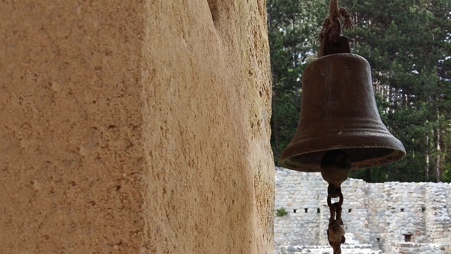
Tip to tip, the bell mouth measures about 20.7 centimeters.
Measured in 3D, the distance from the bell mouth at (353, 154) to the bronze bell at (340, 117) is 14.0 centimeters.
